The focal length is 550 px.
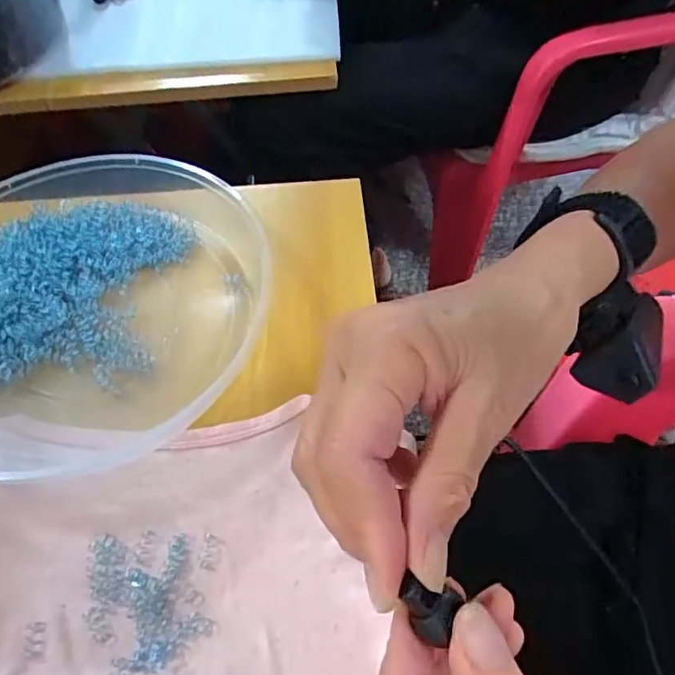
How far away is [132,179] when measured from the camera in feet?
1.261

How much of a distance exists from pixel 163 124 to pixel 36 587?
0.602m

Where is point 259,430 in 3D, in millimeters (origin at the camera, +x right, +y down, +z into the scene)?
(-44, 51, 299)

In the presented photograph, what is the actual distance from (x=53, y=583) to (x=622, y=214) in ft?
1.035

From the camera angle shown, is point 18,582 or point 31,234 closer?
point 18,582

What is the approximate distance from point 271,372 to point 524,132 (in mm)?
497

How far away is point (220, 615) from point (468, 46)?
60.1 centimetres

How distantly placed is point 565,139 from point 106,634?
71.9 cm

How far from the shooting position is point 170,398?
31.3cm

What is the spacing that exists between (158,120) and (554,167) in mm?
514

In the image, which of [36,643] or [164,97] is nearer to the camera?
[36,643]

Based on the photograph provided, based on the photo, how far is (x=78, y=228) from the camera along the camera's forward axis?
358 mm

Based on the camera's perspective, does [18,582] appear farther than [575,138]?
No

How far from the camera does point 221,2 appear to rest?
64.1cm

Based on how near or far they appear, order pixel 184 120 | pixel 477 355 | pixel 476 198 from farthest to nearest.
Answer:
pixel 476 198 > pixel 184 120 > pixel 477 355

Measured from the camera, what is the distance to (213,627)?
0.248m

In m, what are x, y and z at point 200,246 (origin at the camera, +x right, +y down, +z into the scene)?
(-0.095, -0.061, 0.370)

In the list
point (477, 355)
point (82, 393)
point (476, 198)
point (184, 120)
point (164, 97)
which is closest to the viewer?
point (477, 355)

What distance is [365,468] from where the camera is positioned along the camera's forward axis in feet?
0.535

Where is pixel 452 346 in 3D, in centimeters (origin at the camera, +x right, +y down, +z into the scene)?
(3.6, 0.3, 18.0)

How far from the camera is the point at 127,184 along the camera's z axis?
389mm

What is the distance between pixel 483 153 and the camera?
0.710 metres

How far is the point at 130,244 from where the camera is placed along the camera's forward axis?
1.178 feet
